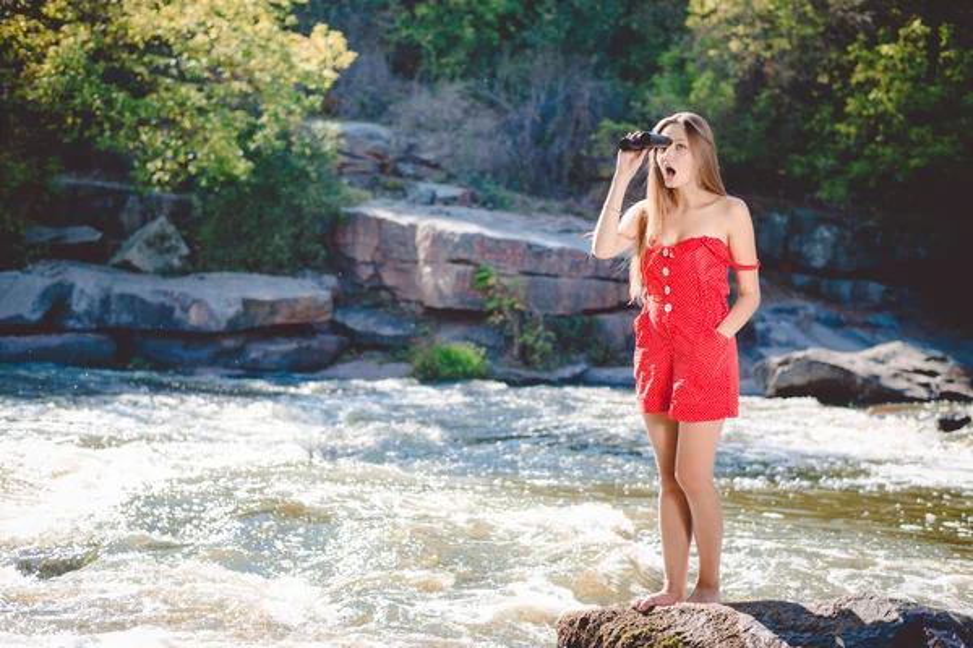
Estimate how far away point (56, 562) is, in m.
4.94
